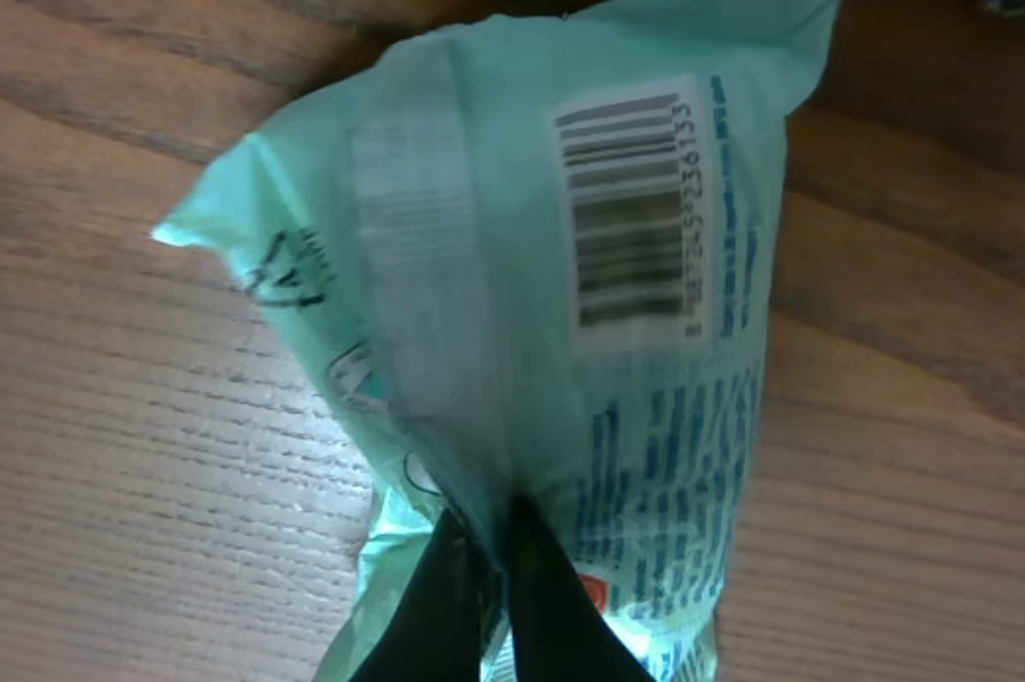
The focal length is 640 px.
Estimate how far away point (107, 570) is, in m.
0.127
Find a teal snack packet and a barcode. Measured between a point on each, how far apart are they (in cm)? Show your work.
Teal snack packet: at (485, 221), depth ≈ 7.5 cm
Barcode: at (629, 156), depth ≈ 7.3 cm
Gap across the image ≈ 1.8 cm
Depth gap = 7.5 − 7.3 = 0.2 cm
Straight-line distance = √(gap across the image² + depth gap²) = √(1.8² + 0.2²) = 1.8 cm
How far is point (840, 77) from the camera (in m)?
0.087
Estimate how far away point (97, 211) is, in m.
0.100
